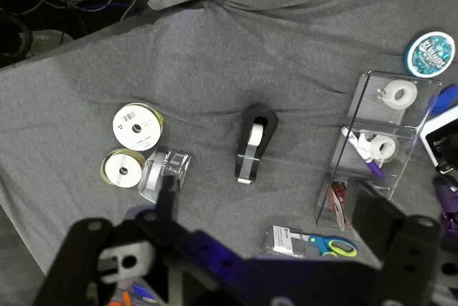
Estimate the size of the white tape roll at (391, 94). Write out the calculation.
Physical span ≈ 6.3 cm
Opposite edges: (392, 81), (407, 107)
Apparent span = √((407 − 392)² + (107 − 81)²) = 30 px
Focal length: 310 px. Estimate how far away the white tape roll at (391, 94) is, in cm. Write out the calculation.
Distance from the camera = focal length × physical span / apparent span = 310 × 6.3 / 30 = 65.1 cm
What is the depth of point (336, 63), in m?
0.60
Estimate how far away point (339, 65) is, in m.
0.60
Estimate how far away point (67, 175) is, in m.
0.74
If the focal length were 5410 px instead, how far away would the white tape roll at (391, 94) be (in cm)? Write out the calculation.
Distance from the camera = focal length × physical span / apparent span = 5410 × 6.3 / 30 = 1136.1 cm
